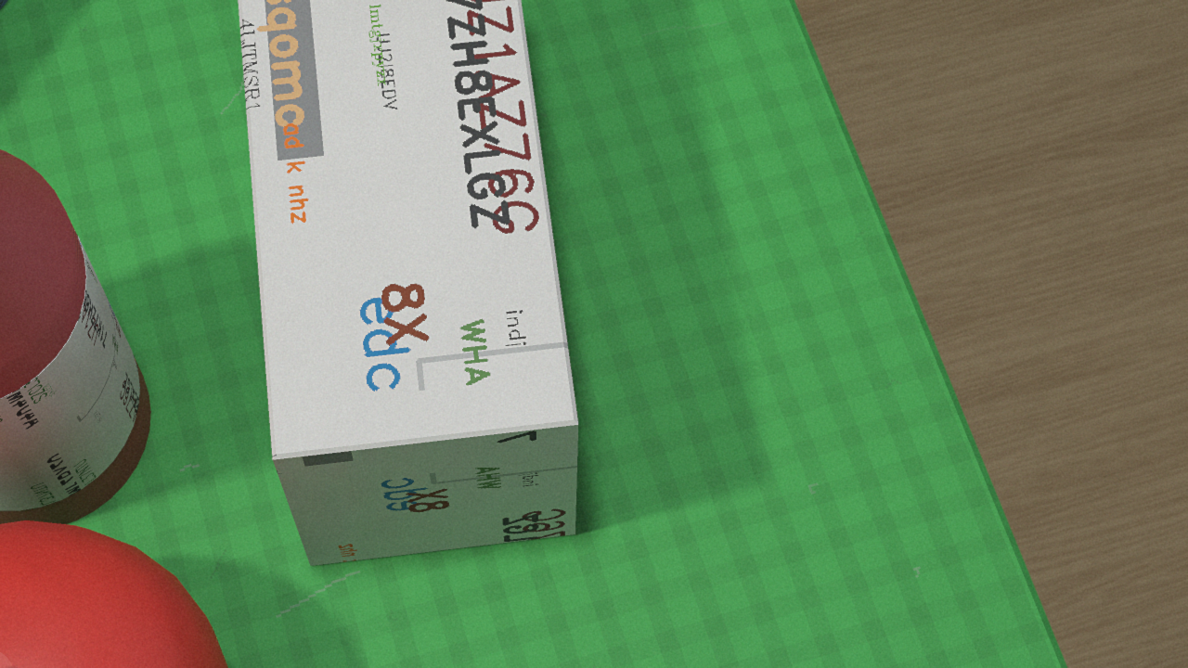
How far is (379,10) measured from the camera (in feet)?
1.485

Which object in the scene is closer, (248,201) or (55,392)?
(55,392)

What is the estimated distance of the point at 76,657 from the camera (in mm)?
396

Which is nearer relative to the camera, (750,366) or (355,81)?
(355,81)

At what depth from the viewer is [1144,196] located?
59.37 inches

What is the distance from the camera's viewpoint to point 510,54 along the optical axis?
44.9cm

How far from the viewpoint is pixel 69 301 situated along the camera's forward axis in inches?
16.23

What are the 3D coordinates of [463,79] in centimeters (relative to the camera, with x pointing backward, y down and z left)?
(-44.6, -5.3, 2.7)

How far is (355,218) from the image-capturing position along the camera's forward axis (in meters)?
0.433

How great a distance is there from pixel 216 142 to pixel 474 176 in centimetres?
10.7

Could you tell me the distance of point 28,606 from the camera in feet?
1.309

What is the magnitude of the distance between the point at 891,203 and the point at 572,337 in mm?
1028

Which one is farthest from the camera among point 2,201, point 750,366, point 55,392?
point 750,366

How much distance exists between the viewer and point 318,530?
456mm

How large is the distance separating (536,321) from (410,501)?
5.1 centimetres

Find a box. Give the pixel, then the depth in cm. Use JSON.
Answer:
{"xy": [406, 276], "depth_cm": 42.8}

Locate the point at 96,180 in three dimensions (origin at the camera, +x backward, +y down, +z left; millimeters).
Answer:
(-515, -37, 119)

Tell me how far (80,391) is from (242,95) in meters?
0.115
